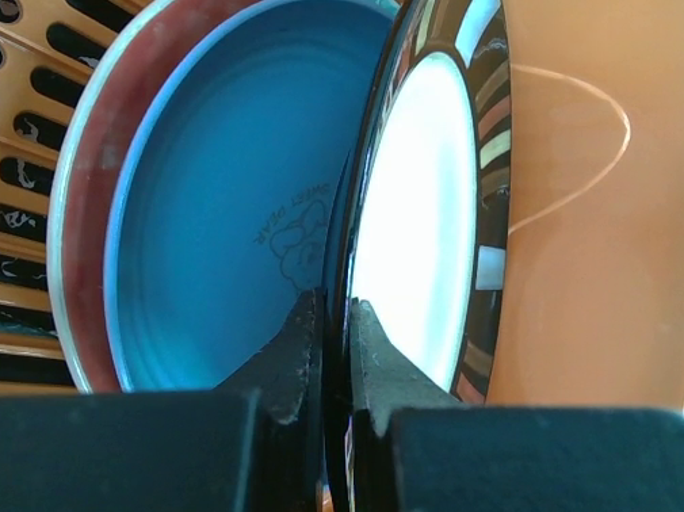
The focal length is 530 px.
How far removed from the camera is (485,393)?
28.8 centimetres

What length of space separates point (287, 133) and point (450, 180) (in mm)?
74

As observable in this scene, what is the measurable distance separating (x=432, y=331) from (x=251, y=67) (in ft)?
0.451

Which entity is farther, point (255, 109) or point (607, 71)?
point (607, 71)

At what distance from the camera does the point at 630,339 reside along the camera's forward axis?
10.05 inches

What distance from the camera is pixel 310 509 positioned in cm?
6.4

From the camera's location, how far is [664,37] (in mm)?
210

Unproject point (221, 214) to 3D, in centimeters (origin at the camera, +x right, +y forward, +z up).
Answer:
(-4.4, 19.4, 1.5)

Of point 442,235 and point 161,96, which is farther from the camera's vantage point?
point 442,235

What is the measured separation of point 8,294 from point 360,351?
0.448 feet

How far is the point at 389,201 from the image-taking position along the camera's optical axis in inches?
7.35

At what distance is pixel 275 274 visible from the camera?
0.219 metres

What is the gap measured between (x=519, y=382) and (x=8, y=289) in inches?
9.51

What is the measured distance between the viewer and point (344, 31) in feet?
0.686

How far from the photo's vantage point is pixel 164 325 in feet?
0.577

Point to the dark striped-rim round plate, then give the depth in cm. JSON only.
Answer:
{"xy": [428, 222], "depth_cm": 22.2}

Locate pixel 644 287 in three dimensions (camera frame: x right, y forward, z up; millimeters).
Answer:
(148, 255, -16)

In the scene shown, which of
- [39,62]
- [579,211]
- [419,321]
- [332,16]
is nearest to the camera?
[39,62]
